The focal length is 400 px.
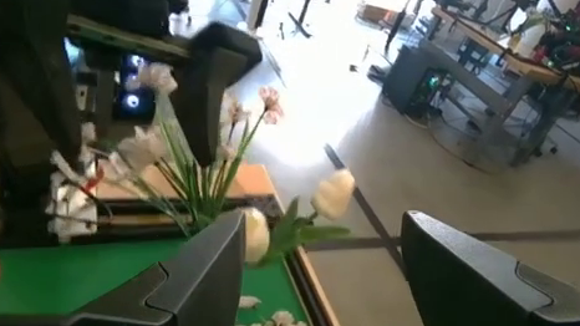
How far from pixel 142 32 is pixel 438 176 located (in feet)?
9.413

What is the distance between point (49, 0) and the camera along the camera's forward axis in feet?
0.624

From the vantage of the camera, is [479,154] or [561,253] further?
[479,154]

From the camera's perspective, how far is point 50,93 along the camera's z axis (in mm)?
191

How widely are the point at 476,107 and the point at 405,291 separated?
7.231 feet

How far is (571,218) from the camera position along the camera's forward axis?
2976mm

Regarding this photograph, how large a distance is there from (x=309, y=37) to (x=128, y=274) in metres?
4.151

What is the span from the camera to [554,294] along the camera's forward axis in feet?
0.209

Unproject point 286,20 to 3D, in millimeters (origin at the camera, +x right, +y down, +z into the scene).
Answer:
(-35, -1616, 4584)

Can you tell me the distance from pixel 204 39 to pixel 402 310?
1.742m

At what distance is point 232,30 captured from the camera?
275 millimetres

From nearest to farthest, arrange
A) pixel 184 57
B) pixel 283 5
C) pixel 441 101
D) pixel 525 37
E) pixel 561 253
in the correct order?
pixel 184 57, pixel 561 253, pixel 525 37, pixel 441 101, pixel 283 5

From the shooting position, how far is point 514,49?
3078 millimetres

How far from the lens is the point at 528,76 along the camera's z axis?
280.7 cm

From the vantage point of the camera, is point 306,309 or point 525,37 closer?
point 306,309

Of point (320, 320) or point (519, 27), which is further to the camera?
point (519, 27)

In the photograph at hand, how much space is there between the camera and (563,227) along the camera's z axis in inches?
111.56

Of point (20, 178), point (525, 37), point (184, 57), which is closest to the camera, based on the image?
point (184, 57)

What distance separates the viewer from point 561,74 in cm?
291.9

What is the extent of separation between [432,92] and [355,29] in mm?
1775

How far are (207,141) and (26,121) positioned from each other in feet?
1.074

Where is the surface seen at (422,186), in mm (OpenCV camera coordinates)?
(885, 153, 2689)

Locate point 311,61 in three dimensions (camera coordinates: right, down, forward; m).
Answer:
(0.209, -0.972, 3.876)
